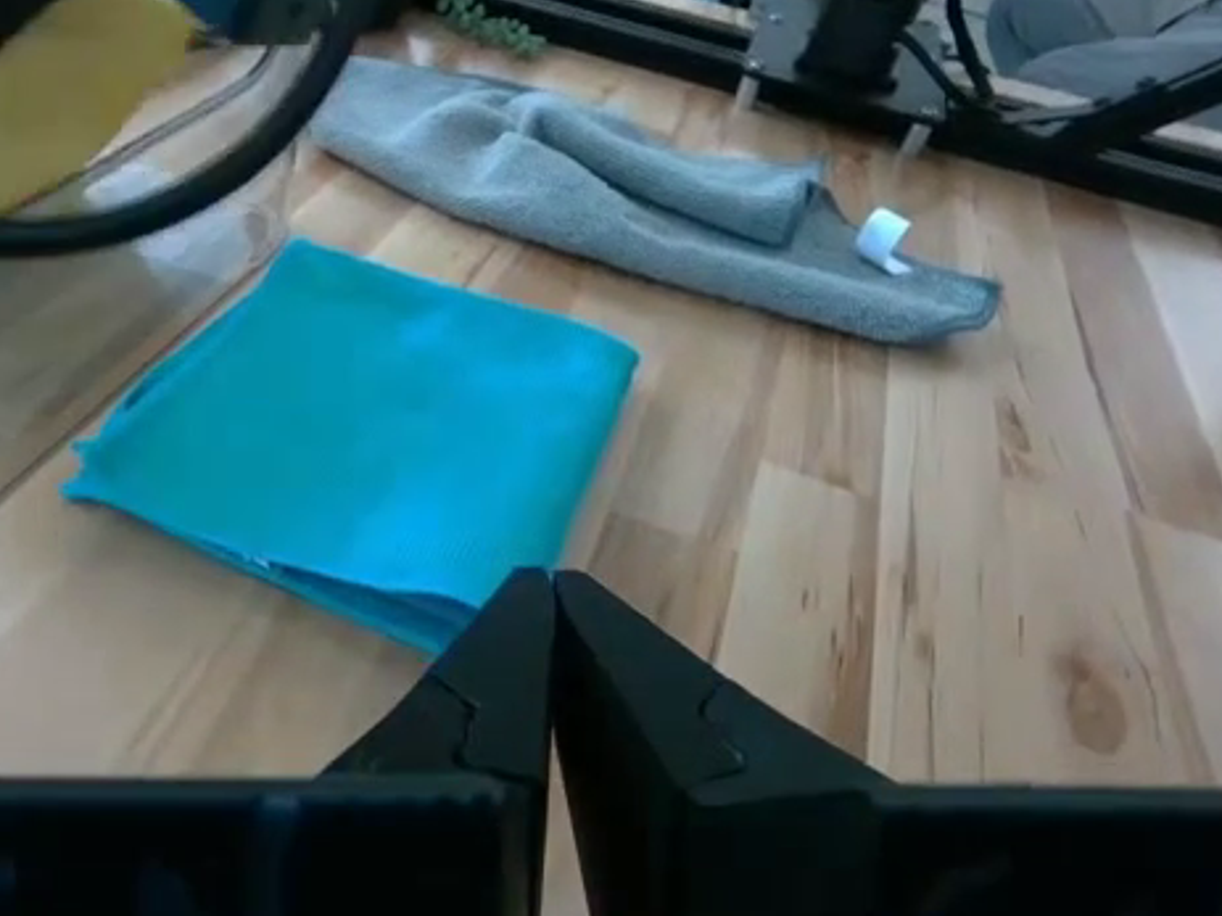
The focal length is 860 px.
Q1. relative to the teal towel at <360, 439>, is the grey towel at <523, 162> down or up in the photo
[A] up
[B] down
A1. A

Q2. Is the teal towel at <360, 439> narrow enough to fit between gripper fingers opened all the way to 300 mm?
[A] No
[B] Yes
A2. B

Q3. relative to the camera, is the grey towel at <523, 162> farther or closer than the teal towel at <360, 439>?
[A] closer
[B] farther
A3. B

